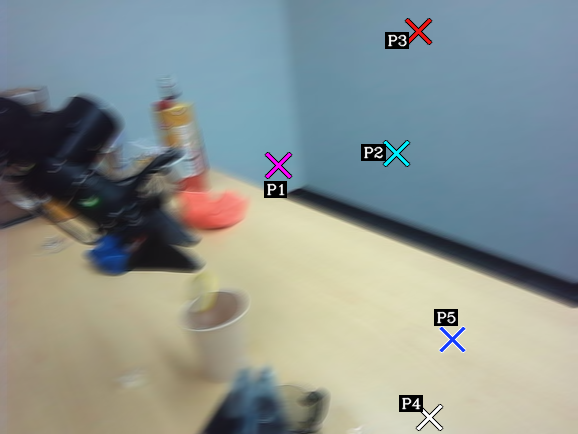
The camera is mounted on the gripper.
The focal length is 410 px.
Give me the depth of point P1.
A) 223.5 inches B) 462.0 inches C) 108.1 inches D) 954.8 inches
C
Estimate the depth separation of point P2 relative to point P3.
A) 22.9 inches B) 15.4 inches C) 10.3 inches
B
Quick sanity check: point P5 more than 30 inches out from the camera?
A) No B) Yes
A
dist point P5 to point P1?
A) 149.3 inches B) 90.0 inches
B
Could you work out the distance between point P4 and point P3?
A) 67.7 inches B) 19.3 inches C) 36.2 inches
A
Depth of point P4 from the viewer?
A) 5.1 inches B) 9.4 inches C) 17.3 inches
C
